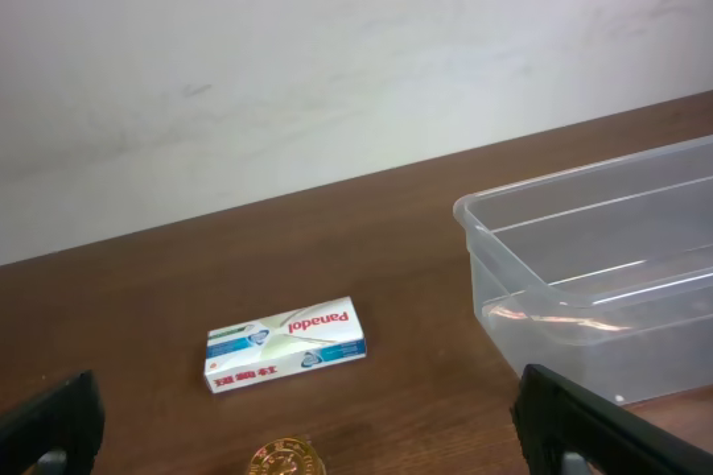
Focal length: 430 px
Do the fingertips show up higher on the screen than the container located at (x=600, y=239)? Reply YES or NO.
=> NO.
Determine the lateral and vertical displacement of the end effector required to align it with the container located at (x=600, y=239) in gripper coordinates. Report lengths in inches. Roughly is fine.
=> Right by 9 inches, down by 3 inches.
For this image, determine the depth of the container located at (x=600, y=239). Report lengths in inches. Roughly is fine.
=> 13 inches.
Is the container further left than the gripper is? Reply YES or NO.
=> NO.
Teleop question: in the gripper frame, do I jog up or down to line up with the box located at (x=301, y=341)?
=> Down.
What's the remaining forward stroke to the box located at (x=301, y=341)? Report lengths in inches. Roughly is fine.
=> 7 inches.
